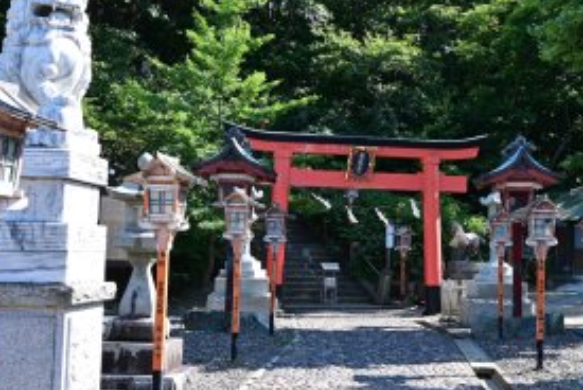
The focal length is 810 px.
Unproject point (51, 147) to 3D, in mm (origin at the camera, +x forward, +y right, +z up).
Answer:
(6283, -1789, 360)

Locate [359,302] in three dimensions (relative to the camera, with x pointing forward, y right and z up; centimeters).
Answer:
(2648, 225, -352)

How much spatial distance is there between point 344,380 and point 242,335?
5.55 metres

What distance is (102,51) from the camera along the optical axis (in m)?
27.7

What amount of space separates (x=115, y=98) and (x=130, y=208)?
12875 mm

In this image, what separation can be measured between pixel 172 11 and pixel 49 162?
1075 inches

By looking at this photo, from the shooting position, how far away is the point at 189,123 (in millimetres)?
23904

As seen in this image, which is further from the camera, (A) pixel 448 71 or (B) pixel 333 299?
(A) pixel 448 71

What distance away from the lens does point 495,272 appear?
17802 millimetres

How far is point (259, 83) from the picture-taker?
25.9m

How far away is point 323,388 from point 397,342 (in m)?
5.68

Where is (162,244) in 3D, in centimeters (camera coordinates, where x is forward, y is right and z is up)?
(905, -140, -55)

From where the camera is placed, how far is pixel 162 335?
8650mm

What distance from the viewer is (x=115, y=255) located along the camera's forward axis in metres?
11.0

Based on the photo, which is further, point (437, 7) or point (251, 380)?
point (437, 7)

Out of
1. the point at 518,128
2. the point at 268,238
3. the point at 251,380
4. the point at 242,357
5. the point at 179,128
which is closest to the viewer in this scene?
the point at 251,380

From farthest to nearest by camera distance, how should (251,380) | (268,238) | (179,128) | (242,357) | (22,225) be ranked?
(179,128) > (268,238) > (242,357) > (251,380) > (22,225)

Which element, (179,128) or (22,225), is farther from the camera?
(179,128)

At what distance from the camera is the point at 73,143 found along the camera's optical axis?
253 inches

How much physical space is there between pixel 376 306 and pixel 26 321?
20.2 meters

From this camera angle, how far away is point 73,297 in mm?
5920

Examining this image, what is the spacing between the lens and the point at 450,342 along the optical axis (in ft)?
50.2

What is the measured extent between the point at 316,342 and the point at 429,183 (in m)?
7.71
